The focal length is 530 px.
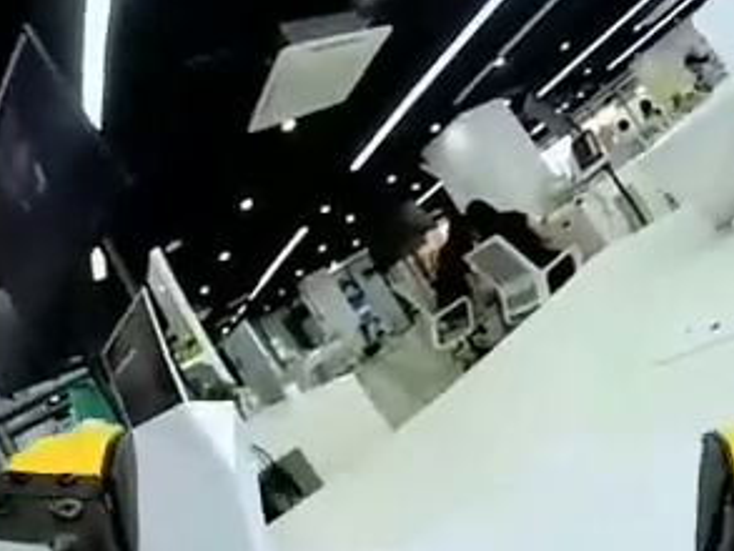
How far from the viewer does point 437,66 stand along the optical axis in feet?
14.980

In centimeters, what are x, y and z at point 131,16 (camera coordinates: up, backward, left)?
(136.8, -244.8, 134.0)

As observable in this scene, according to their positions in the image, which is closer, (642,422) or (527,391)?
(642,422)

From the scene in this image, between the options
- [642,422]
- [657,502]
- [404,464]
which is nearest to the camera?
[657,502]

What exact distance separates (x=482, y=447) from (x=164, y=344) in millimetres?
521

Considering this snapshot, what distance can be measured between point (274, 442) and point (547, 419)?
5.852 feet

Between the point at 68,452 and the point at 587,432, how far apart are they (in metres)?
0.367

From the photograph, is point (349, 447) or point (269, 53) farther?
point (269, 53)

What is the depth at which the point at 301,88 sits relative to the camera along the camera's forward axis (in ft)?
11.570

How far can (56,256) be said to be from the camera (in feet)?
2.864

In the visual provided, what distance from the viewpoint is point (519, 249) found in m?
2.978

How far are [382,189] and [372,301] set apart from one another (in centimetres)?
114.5

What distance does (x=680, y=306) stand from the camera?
0.462 meters

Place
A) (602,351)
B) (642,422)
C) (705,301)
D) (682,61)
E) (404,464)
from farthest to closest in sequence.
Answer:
(682,61), (404,464), (602,351), (705,301), (642,422)

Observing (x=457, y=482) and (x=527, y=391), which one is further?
(x=527, y=391)

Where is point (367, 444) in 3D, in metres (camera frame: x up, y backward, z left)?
(-0.716, -2.150, 0.010)

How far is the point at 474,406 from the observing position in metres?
0.638

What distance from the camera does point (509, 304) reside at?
2.991 m

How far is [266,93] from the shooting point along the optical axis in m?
3.353

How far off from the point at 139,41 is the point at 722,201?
303.5cm

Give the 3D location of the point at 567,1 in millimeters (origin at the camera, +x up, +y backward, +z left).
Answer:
(2900, -4787, -2125)

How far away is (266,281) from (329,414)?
132.51 inches

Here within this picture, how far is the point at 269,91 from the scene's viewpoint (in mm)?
3317
